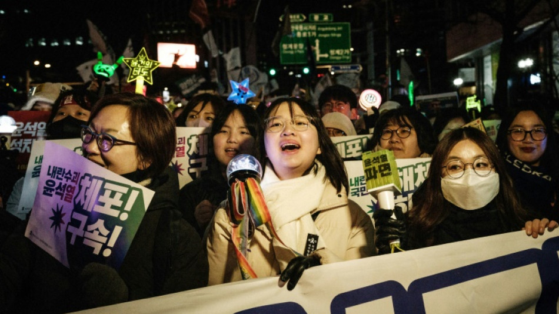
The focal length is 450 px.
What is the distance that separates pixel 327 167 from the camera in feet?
9.41

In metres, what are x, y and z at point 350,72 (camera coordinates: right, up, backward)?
(2.61, 3.10, -16.33)

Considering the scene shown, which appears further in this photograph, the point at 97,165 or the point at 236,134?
the point at 236,134

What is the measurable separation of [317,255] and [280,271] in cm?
32

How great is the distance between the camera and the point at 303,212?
2533 millimetres

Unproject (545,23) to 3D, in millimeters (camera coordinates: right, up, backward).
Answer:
(8891, 4460, -14914)

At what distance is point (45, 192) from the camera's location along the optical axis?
2002 mm

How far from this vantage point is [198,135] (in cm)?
428

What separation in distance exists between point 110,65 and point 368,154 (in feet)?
26.1

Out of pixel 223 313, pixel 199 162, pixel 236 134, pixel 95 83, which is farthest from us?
pixel 95 83

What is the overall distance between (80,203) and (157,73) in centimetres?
491

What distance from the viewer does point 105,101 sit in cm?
228

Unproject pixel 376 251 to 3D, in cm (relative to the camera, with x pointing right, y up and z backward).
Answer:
(58, -56, -264)

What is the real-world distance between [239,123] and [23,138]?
2.57 meters

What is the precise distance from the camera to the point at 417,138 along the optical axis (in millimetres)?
4258

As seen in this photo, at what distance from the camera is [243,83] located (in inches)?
236

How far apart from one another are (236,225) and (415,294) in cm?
95

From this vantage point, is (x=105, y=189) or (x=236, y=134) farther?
(x=236, y=134)

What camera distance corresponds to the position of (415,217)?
303 centimetres

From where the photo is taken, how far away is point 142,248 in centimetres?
205

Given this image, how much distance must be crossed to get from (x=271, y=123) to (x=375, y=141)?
1919 millimetres

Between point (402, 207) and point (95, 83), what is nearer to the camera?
point (402, 207)

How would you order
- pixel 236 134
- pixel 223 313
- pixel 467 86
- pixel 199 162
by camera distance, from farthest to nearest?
pixel 467 86 → pixel 199 162 → pixel 236 134 → pixel 223 313
